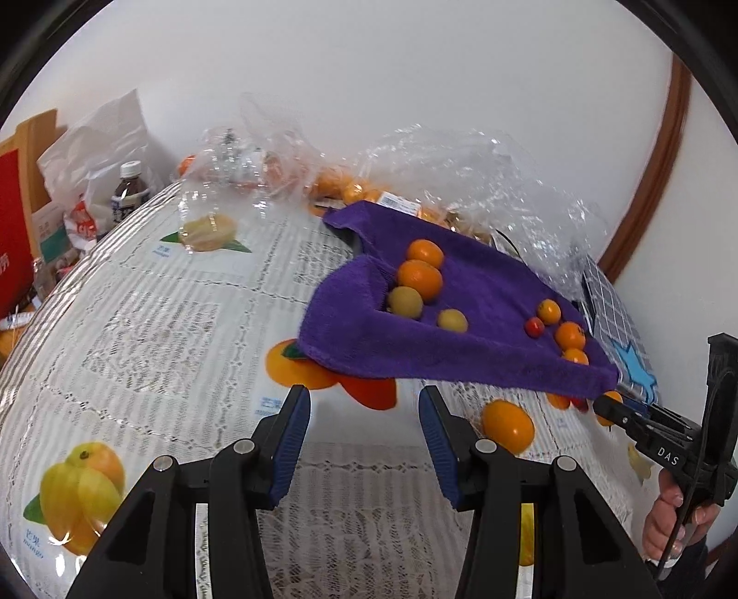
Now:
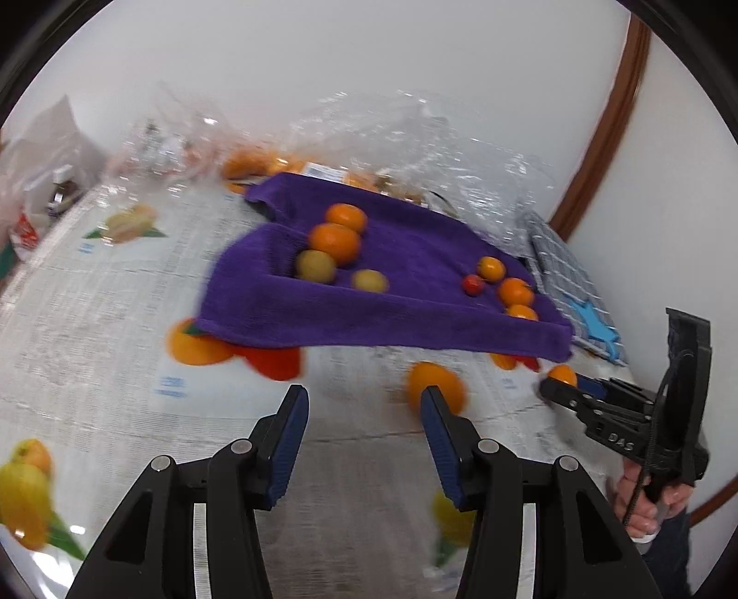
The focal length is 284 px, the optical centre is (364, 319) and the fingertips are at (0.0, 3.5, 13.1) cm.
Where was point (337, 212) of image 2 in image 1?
[418, 247]
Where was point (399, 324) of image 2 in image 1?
[475, 362]
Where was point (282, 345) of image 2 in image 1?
[379, 376]
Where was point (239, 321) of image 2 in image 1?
[339, 350]
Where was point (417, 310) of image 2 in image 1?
[495, 352]
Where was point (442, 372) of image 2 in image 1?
[510, 410]
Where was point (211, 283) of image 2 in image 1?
[310, 309]
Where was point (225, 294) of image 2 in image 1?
[327, 322]
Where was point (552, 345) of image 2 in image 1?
[599, 388]
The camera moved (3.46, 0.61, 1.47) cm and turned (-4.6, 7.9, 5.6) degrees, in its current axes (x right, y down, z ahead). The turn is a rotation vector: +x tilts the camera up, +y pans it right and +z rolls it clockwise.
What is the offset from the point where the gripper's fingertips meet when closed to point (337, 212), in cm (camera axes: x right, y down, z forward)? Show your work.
Same point in image 1: (418, 247)
Lens distortion: too large to triangulate
Depth by eye ≈ 26.5 cm
Right of the camera ≈ -2.6 cm
Down from the camera ≈ -10.6 cm
Offset = (right, down, depth) - fingertips = (-2.6, -10.6, 26.5) - (0.0, 3.5, 13.1) = (-2.6, -14.1, 13.4) cm
If I closed now, would that point be between the fingertips? no
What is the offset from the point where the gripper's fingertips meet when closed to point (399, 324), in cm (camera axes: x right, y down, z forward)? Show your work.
Same point in image 1: (475, 362)
Lens distortion: too large to triangulate
Depth by eye ≈ 18.7 cm
Right of the camera = (x - centre x) · depth / focal length = (399 - 364) · 18.7 / 284 = 2.3 cm
Down from the camera = (y - centre y) · depth / focal length = (324 - 319) · 18.7 / 284 = 0.3 cm
Offset = (right, down, depth) - fingertips = (2.3, 0.3, 18.7) - (0.0, 3.5, 13.1) = (2.3, -3.2, 5.6) cm
If I closed now, would that point be between the fingertips? no
